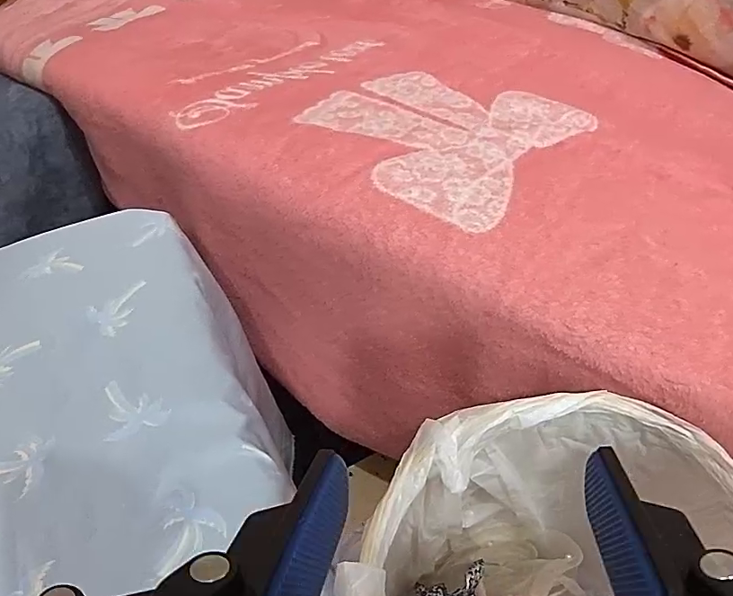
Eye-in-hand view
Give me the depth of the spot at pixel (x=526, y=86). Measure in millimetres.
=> About 573 mm.
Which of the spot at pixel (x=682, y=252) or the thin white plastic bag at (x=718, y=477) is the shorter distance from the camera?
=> The thin white plastic bag at (x=718, y=477) sits closer.
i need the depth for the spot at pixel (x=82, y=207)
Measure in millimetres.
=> 732 mm, roughly.
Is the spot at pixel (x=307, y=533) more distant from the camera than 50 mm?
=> yes
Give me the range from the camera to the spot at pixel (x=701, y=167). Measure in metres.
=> 0.48 m.
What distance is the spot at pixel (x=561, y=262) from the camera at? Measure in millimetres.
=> Its depth is about 367 mm.
